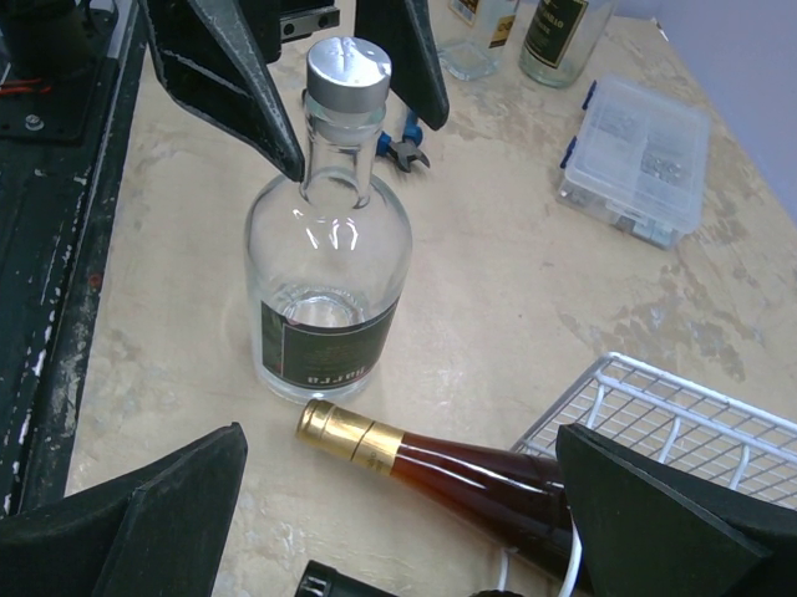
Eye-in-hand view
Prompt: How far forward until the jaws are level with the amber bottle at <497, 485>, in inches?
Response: 3.0 inches

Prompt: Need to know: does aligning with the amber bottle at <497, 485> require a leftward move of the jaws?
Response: no

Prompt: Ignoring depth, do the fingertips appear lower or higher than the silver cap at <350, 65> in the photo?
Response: lower

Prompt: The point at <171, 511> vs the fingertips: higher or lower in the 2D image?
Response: lower

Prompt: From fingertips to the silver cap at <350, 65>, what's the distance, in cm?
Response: 14.2 centimeters

